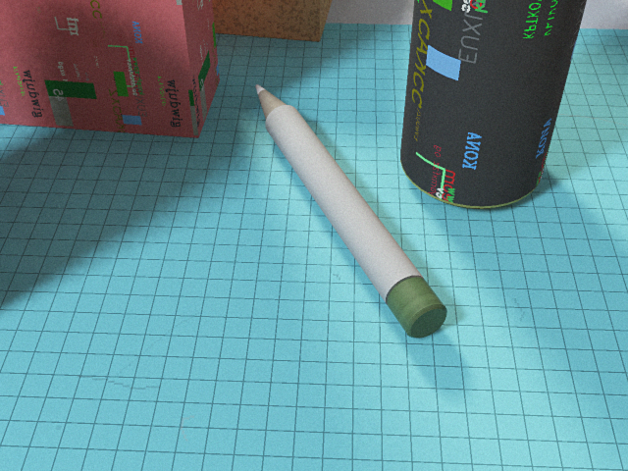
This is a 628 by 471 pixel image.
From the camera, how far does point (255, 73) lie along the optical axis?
35.4 cm

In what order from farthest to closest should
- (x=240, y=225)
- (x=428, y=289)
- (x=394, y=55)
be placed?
(x=394, y=55) > (x=240, y=225) > (x=428, y=289)

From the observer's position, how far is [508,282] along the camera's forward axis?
0.870 feet

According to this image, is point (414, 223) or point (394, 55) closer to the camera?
point (414, 223)

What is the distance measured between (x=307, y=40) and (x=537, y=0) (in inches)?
6.27

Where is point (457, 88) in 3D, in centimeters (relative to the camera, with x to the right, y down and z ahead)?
(4.5, -4.6, 25.4)

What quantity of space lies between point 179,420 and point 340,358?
0.051m

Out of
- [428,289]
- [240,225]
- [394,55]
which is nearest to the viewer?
[428,289]

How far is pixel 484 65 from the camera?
0.245 meters

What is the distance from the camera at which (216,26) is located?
37.5 cm

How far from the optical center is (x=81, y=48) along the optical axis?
0.297 metres

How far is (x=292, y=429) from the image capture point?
0.225 metres

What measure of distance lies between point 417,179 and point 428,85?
0.040 meters

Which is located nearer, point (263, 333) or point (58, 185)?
point (263, 333)

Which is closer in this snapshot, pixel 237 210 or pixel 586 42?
pixel 237 210

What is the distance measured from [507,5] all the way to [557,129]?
106 mm

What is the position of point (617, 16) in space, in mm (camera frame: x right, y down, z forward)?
(147, -106, 391)

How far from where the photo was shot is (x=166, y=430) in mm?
225

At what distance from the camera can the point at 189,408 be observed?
0.230m

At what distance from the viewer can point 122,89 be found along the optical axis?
0.308m

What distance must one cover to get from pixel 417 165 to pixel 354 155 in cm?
3.4

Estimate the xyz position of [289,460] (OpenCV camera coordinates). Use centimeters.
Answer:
(-0.7, 6.1, 21.8)

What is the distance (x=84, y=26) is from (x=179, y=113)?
47 mm
